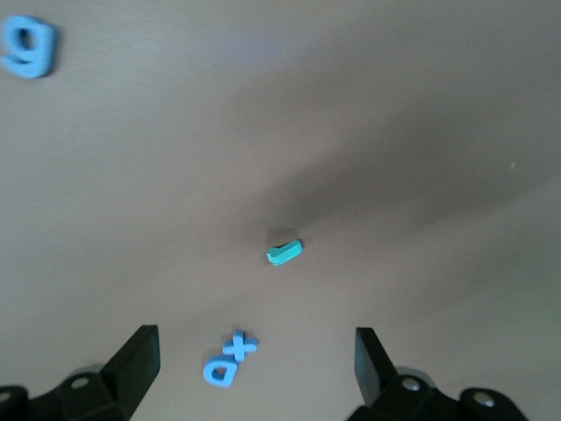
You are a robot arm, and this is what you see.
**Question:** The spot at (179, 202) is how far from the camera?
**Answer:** Its depth is about 24.6 centimeters.

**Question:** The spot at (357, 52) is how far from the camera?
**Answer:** Its depth is about 21.2 centimeters.

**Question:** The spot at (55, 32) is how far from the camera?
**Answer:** Its depth is about 19.8 centimeters.

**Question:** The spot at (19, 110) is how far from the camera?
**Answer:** Its depth is about 21.4 centimeters.

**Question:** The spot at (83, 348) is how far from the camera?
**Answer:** Its depth is about 29.7 centimeters.

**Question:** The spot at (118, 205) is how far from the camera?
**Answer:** Its depth is about 24.4 centimeters.

